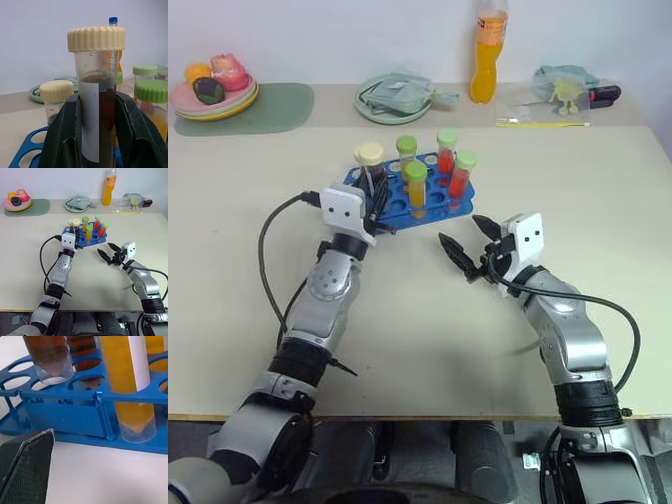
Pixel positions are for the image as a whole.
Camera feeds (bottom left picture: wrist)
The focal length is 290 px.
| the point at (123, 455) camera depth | 8.4 in |
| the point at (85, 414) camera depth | 8.4 in |
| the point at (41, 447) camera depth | 3.6 in |
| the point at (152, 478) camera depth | 7.3 in |
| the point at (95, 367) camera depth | 9.5 in |
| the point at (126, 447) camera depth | 8.5 in |
